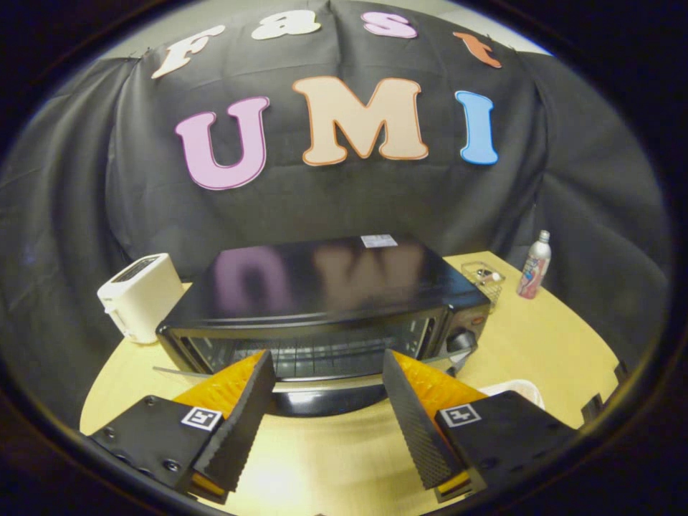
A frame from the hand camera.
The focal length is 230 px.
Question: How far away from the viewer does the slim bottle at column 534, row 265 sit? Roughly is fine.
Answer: 45 centimeters

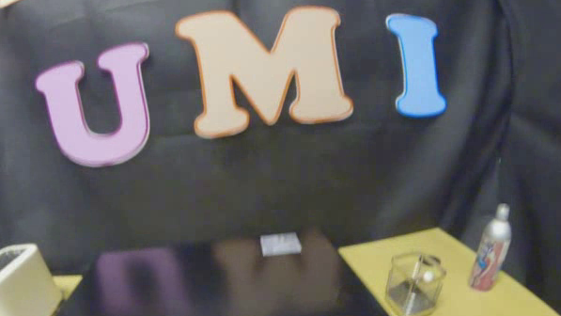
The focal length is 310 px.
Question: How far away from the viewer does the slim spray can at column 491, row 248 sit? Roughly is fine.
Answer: 48 centimeters

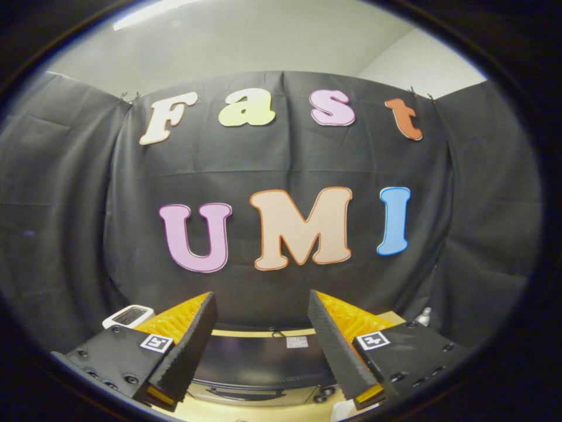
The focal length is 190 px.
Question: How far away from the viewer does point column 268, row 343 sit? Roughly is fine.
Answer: 36 centimeters

